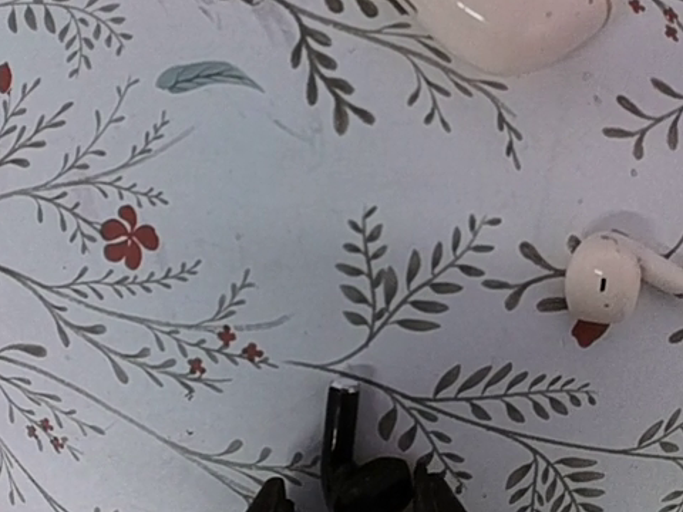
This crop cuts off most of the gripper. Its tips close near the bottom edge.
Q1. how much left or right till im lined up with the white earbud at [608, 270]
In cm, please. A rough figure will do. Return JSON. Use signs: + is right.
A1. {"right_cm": 5}

